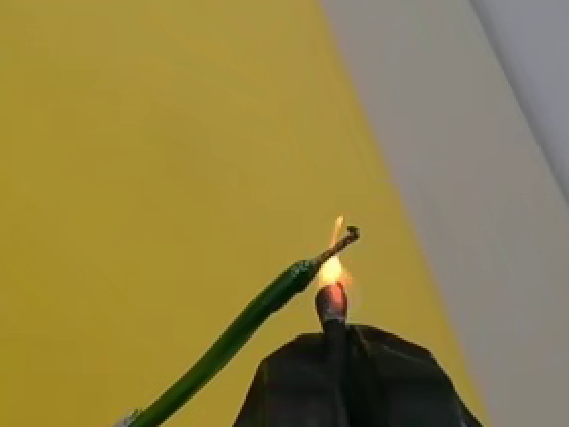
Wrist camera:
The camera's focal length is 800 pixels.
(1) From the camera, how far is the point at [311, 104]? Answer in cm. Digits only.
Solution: 41.5
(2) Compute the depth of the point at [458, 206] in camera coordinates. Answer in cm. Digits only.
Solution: 48.9
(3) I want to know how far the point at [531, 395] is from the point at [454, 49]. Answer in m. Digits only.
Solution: 0.291
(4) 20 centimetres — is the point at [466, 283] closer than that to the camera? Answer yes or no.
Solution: No
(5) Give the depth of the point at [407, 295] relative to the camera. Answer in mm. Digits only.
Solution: 385
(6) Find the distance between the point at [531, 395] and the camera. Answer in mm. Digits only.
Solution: 435
